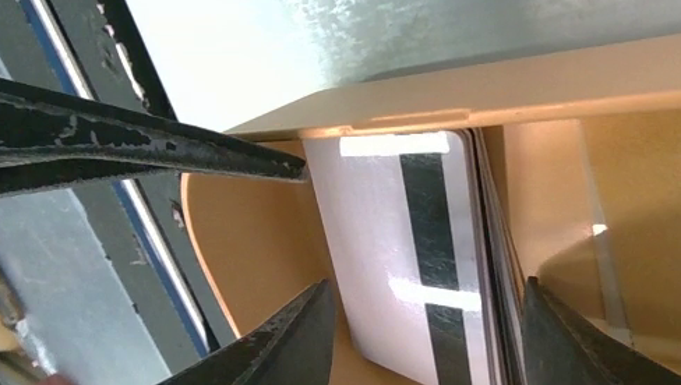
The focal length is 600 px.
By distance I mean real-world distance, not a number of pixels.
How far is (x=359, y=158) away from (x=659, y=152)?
7.1 cm

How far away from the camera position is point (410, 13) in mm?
142

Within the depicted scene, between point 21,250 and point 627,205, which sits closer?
point 627,205

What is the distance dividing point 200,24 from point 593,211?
0.141m

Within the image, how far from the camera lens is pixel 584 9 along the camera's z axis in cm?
11.1

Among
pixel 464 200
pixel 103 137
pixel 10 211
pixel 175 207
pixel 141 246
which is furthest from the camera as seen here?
pixel 10 211

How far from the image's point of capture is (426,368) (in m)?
0.169

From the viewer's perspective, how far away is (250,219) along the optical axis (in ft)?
0.568

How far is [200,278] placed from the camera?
0.297 m

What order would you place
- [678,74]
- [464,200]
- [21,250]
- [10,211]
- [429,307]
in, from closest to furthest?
[678,74], [464,200], [429,307], [10,211], [21,250]

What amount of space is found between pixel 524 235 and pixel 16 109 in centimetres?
10.1

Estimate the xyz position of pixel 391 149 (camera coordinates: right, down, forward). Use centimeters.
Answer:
(1.2, -1.0, 14.1)

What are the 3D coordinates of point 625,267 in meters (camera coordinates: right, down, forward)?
(0.061, 0.016, 0.121)

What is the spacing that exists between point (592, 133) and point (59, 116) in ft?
0.304

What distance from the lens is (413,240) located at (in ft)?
0.497

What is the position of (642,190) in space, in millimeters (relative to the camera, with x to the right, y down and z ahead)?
(59, -1, 110)

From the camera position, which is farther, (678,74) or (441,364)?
(441,364)

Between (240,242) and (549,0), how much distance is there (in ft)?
0.338

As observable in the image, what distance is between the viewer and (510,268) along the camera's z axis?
0.141 meters

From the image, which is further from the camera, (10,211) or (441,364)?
(10,211)

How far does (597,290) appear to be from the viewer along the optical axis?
0.129 meters

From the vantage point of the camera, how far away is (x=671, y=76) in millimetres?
78
